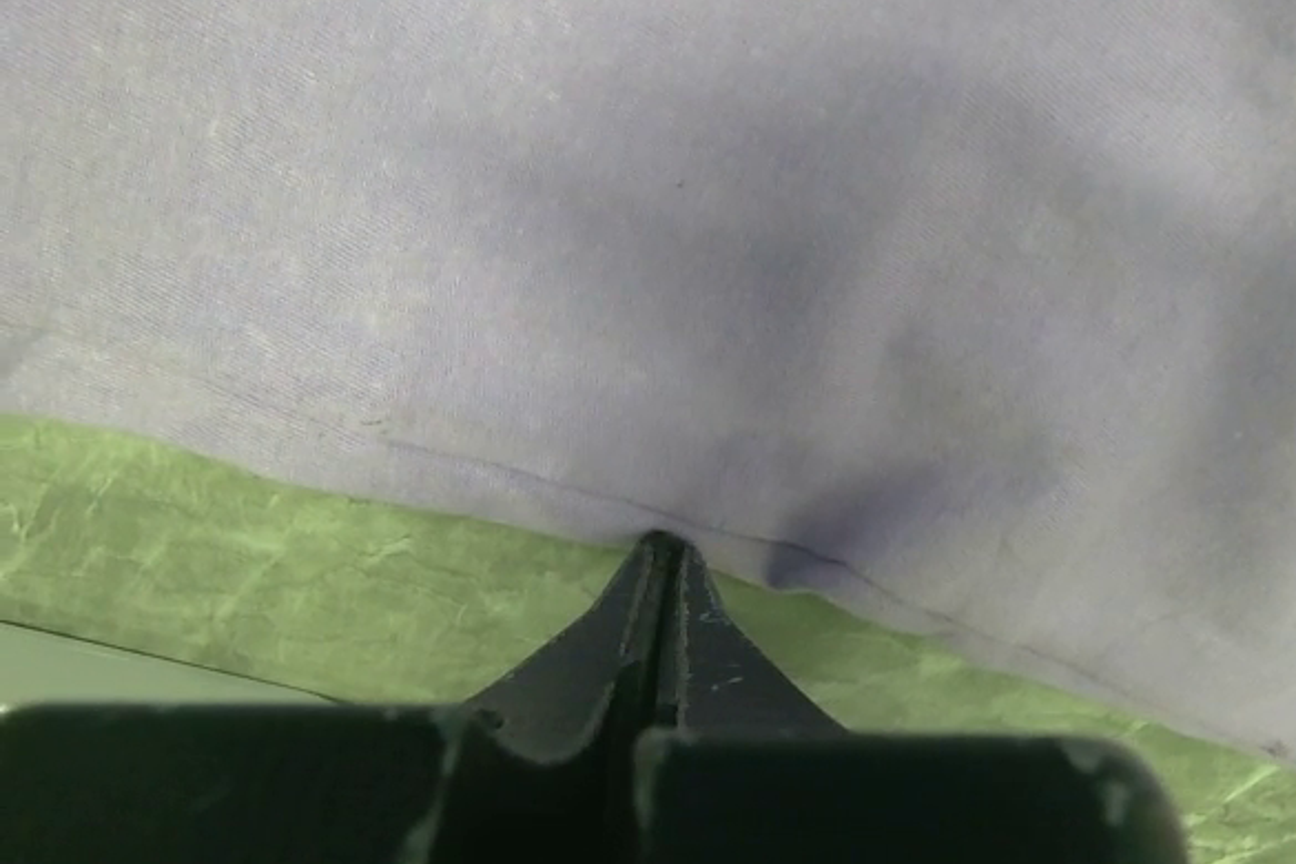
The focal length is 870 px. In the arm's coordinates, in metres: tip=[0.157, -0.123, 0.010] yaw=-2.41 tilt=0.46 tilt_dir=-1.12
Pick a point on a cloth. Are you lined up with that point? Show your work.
Cloth: at (947, 271)
Going straight down, the gripper lands at: (668, 547)
Offset right in the image ~ 0.044 m
Offset up in the image ~ 0.049 m
Image right, in the arm's axes = (cos(yaw), sin(yaw)) = (cos(-2.41), sin(-2.41)) = (-0.744, -0.668)
Image up, in the arm's axes = (-sin(yaw), cos(yaw)) = (0.668, -0.744)
Move = offset right * image right + offset up * image up = 0.044 * (-0.744, -0.668) + 0.049 * (0.668, -0.744) = (0.000, -0.066) m
Target = tip + move = (0.157, -0.123) + (0.000, -0.066) = (0.157, -0.189) m
Length of the move = sqrt(0.000**2 + (-0.066)**2) = 0.066 m
Lined up (within 0.02 m)? 0.066 >= 0.02, so no
